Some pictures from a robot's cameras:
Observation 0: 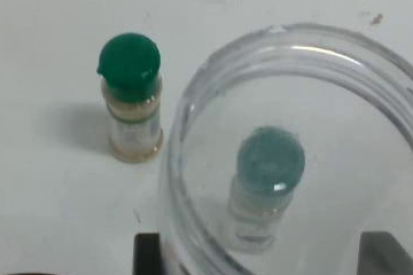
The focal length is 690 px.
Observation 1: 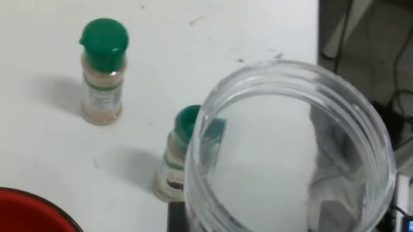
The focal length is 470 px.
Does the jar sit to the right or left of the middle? Left.
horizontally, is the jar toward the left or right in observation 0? Left.
